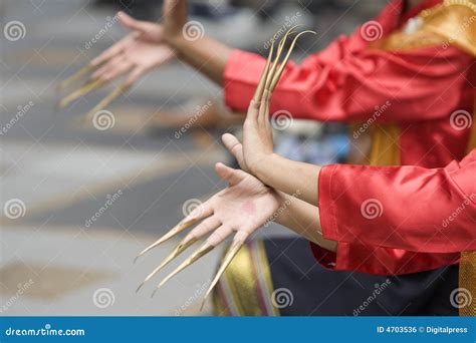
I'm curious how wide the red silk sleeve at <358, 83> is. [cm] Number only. 14
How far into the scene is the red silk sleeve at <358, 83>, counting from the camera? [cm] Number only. 260
